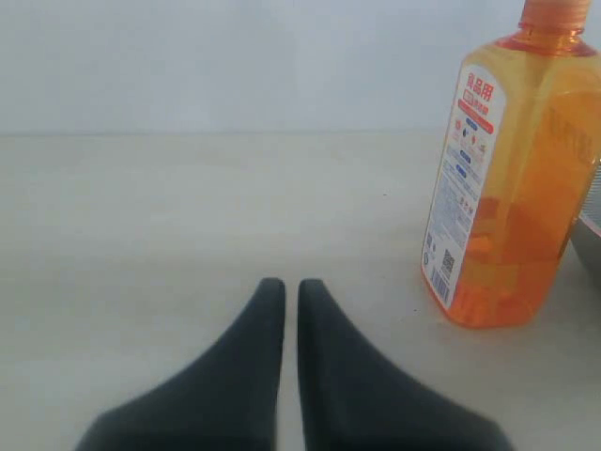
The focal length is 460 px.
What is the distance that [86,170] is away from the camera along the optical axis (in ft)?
1.883

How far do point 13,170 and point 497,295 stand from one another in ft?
1.821

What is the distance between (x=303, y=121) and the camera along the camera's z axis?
673mm

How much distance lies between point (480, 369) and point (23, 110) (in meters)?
0.637

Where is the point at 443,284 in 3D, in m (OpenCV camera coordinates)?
(0.113, 0.062, 0.361)

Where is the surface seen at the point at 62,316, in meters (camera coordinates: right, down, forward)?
(-0.186, 0.088, 0.368)

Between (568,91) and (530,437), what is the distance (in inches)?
8.25

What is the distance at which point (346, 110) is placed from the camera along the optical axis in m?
0.668

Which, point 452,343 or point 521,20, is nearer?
point 521,20

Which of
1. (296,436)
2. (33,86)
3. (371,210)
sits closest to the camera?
(296,436)

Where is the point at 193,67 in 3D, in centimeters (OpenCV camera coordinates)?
(-13.9, -18.2, 61.7)

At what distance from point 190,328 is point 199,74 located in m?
0.381

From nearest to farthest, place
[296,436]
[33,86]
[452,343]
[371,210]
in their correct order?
[296,436] → [452,343] → [371,210] → [33,86]

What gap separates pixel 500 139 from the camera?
0.282 meters

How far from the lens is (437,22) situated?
0.606 meters

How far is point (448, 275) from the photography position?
35.3cm

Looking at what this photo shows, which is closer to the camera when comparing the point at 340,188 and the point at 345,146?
the point at 340,188

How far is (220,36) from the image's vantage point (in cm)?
59.8

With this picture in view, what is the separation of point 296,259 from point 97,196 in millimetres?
249

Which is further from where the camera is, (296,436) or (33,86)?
(33,86)

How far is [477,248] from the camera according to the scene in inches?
12.70

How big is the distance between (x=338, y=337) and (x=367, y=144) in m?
0.580

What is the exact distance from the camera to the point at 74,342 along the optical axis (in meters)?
0.345
